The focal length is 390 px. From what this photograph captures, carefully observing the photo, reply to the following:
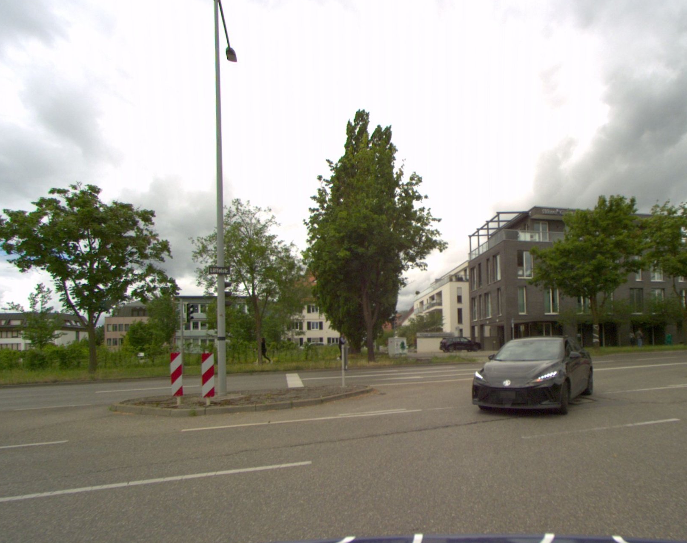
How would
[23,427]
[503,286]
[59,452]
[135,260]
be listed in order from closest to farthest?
1. [59,452]
2. [23,427]
3. [135,260]
4. [503,286]

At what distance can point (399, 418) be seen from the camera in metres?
7.64

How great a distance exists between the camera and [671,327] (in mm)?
33979

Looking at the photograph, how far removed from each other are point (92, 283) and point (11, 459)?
46.5 feet

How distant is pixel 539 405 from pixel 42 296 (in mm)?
34403

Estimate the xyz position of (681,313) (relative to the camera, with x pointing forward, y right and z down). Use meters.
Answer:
(29.60, 30.44, 3.29)

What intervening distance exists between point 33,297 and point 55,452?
2871cm

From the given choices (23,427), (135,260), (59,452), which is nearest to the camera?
(59,452)

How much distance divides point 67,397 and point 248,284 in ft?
24.7

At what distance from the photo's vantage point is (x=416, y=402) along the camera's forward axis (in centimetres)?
952

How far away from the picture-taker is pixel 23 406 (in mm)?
12604

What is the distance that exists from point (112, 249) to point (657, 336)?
46737 mm

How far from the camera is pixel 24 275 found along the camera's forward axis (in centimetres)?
2167

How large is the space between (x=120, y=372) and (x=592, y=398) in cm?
2081

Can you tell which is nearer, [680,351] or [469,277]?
[680,351]

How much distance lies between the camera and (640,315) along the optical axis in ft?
106

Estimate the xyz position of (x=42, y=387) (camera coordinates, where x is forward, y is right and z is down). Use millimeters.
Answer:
(17212, -11411, 4718)

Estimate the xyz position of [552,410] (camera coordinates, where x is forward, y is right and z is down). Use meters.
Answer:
(6.83, 4.22, 2.75)

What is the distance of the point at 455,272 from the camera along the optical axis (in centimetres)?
5856

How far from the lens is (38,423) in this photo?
380 inches

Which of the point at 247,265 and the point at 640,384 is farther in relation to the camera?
the point at 247,265

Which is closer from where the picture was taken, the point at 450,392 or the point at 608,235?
the point at 450,392

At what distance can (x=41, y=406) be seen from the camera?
12.5 metres
